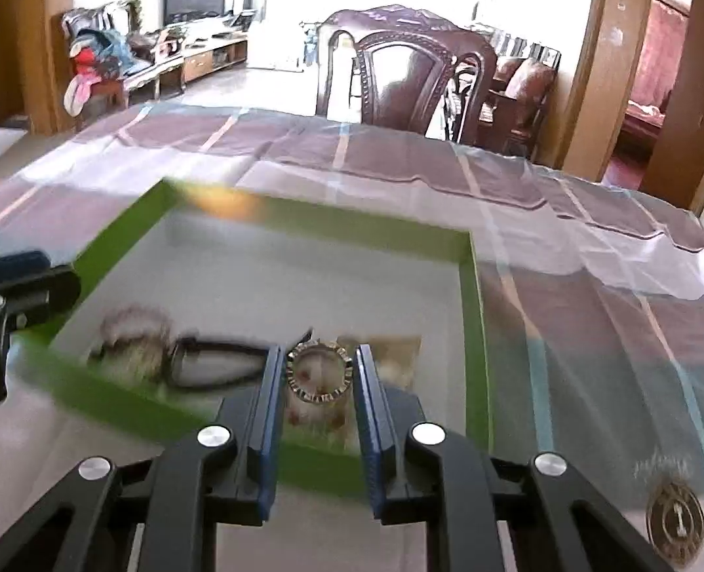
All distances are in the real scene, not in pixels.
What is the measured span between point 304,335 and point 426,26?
857 mm

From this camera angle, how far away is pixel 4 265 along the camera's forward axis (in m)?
0.121

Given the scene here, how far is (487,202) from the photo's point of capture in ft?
1.719

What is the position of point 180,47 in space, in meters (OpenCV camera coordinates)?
(-1.609, -2.262, 3.102)

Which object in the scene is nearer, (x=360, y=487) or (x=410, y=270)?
(x=360, y=487)

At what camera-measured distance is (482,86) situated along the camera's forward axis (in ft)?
2.806

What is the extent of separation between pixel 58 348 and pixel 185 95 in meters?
3.702

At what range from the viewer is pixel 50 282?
124 millimetres

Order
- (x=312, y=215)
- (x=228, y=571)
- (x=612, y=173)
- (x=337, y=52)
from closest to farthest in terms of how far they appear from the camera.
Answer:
(x=228, y=571) < (x=312, y=215) < (x=337, y=52) < (x=612, y=173)

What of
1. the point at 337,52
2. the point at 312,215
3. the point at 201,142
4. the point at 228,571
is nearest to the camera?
the point at 228,571

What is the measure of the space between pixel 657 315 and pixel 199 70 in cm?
419.8

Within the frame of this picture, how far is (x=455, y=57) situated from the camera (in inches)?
32.83

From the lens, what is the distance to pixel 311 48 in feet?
13.730

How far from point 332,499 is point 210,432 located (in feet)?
0.546

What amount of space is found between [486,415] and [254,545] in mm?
143

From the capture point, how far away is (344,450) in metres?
0.167

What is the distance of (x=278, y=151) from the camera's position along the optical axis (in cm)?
56.5

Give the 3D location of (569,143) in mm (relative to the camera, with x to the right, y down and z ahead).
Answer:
(1206, -749, 1874)

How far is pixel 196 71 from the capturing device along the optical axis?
3380 millimetres

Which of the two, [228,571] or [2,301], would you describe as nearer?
[2,301]

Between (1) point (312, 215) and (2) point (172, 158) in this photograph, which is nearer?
(1) point (312, 215)

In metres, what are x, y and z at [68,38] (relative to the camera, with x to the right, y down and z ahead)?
(-2.095, -1.825, 2.023)

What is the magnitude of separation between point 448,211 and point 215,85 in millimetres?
3878
